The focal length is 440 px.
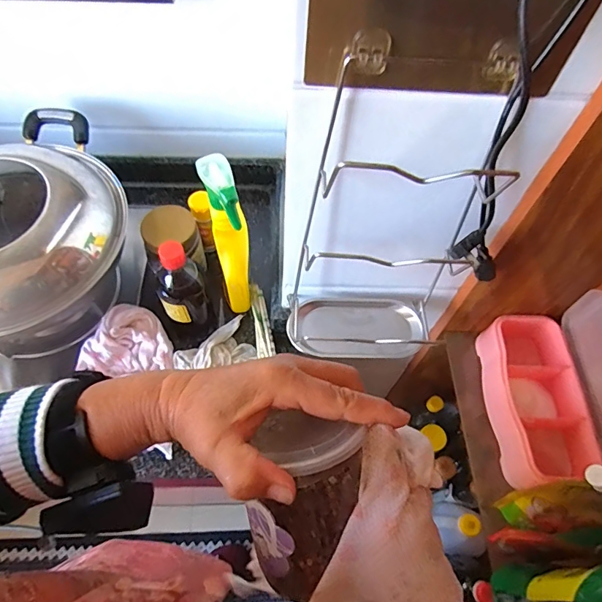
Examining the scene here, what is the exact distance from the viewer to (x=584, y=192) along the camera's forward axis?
425 mm

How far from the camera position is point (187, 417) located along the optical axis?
267mm

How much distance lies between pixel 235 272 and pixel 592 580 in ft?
1.671

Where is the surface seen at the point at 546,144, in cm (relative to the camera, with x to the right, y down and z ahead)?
(22.2, -14.2, 40.1)

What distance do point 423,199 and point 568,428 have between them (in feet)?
1.189

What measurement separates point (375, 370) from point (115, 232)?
1.846ft

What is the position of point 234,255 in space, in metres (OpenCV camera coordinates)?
(-0.094, -0.064, 0.622)

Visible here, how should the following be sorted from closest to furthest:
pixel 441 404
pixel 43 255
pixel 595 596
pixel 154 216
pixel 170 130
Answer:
1. pixel 595 596
2. pixel 43 255
3. pixel 154 216
4. pixel 170 130
5. pixel 441 404

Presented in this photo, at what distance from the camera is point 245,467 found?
0.765ft

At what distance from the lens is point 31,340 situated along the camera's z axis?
0.644 metres

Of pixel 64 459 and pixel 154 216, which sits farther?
pixel 154 216

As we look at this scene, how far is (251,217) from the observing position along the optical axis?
82.0 centimetres

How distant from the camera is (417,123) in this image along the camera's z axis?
1.258ft

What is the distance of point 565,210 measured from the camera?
1.463ft

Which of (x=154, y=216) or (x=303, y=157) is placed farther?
(x=154, y=216)

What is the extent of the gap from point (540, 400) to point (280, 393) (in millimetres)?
499

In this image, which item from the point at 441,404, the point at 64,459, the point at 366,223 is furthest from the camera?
the point at 441,404

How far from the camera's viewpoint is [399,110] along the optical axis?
1.225ft

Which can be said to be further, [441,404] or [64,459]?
[441,404]

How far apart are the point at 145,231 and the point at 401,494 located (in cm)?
52.4

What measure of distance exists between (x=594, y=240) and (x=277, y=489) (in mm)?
455

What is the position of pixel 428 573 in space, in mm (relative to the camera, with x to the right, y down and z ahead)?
(70, 150, 242)

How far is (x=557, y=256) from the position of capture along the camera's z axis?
51.8 centimetres
